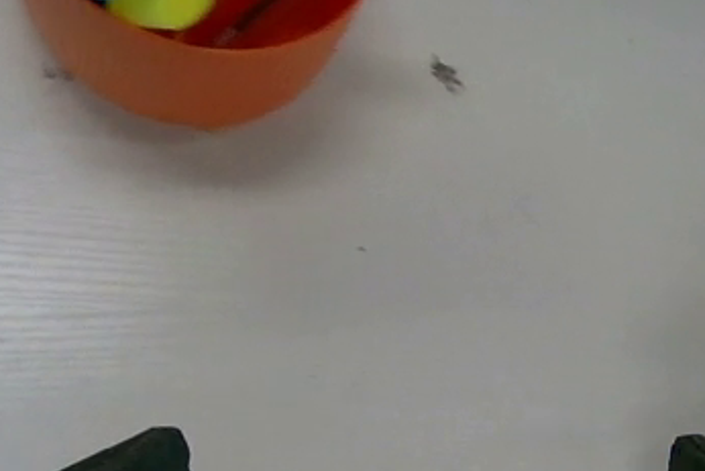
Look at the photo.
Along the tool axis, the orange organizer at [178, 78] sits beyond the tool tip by 201mm.
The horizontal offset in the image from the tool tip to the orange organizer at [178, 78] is 104mm left.
